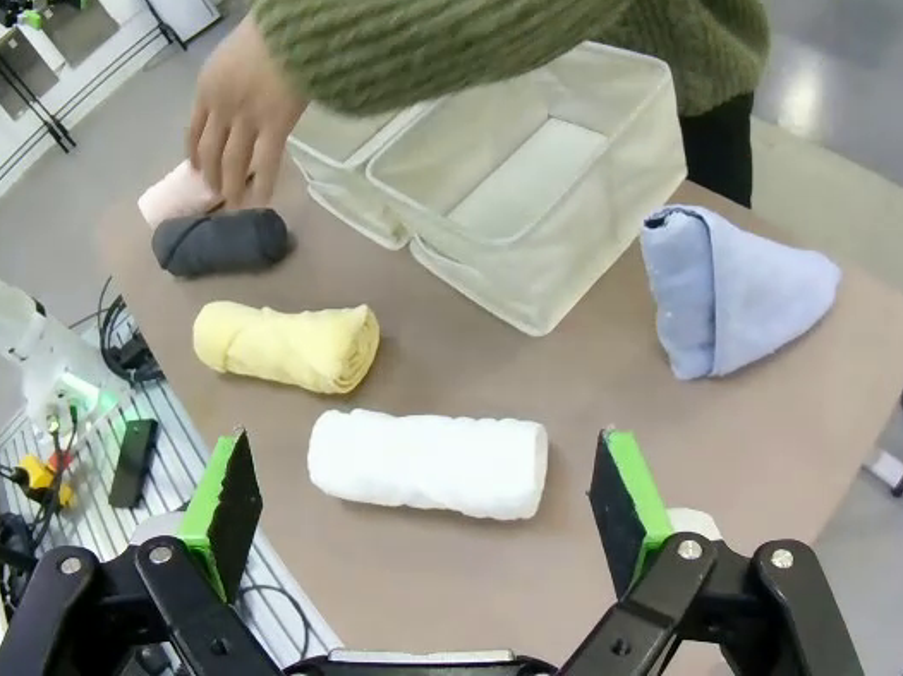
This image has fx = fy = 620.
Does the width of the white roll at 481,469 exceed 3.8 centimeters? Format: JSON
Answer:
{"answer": true}
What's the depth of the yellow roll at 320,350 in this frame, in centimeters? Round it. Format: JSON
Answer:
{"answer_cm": 61}
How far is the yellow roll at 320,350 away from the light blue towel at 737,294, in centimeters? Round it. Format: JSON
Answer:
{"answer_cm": 39}
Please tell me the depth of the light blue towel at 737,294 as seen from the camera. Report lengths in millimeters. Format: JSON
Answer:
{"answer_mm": 443}
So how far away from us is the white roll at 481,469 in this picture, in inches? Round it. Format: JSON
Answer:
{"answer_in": 19}
